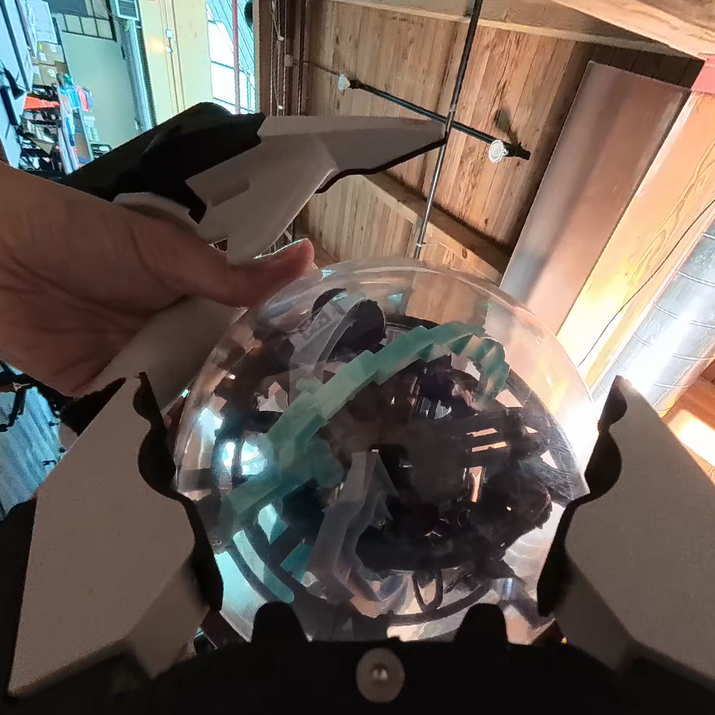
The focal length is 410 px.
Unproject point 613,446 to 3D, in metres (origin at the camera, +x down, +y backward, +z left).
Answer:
(0.020, -0.087, -0.058)

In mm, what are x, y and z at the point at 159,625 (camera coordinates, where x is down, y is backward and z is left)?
(40, -60, 30)

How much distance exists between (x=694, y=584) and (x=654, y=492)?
0.063ft

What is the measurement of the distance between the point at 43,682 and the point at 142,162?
0.569 ft

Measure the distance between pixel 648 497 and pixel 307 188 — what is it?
13.1 centimetres

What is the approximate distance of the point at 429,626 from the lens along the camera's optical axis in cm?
10.7

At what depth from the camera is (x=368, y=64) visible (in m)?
3.983

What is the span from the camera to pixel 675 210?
1449 millimetres

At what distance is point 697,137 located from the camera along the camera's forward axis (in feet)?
4.491

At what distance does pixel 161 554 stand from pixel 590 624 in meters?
0.070

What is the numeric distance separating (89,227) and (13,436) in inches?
186.51

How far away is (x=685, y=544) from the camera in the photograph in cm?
6.4

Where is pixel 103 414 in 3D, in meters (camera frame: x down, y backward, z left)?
(0.015, -0.103, 0.062)

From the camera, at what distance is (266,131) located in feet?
0.493

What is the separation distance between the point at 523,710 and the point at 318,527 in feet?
0.247

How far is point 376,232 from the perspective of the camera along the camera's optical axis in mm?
4301

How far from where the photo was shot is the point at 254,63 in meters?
4.908

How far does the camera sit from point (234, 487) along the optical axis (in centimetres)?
11.6
